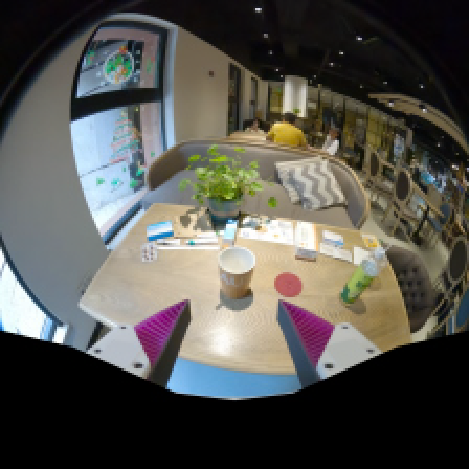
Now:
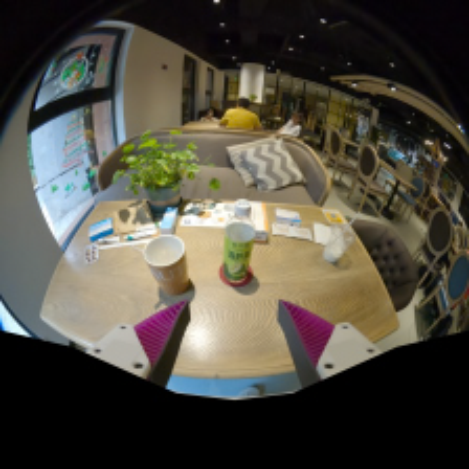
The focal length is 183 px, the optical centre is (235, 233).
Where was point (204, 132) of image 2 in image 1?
[254, 146]
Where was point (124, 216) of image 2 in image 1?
[185, 221]
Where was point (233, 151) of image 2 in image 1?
[281, 168]
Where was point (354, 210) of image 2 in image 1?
[387, 233]
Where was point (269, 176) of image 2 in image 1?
[314, 196]
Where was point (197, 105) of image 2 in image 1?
[242, 115]
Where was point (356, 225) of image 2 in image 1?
[390, 251]
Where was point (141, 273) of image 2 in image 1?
[202, 276]
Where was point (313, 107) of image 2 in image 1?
[352, 124]
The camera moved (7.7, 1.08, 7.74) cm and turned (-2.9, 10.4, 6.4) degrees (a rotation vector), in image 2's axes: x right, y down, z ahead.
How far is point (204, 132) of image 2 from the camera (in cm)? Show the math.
Match in image 1: (254, 146)
Lens distortion: too large to triangulate
Estimated depth ≈ 140.3 cm
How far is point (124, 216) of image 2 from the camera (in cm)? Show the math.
Match in image 1: (185, 221)
Lens distortion: too large to triangulate
Estimated depth ≈ 57.4 cm
